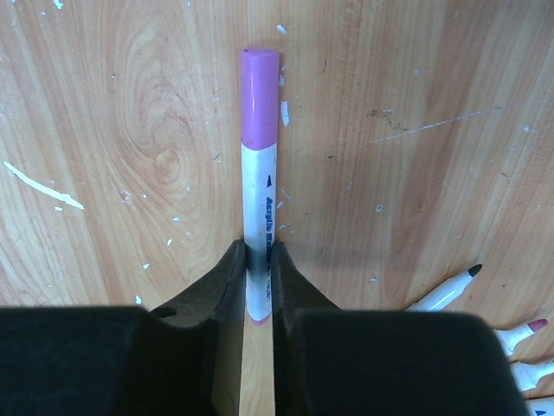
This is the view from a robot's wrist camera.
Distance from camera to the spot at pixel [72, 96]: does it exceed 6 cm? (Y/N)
Y

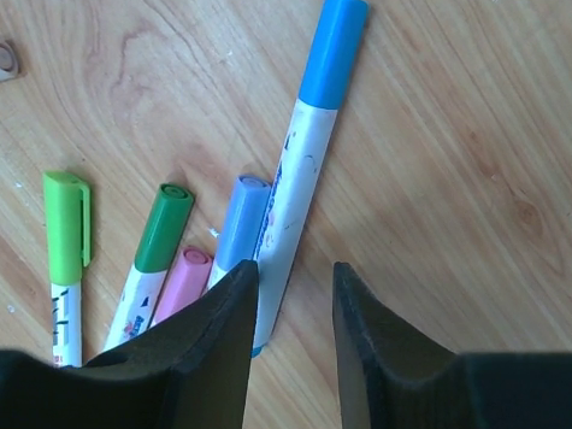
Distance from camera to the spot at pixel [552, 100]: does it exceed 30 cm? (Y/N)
N

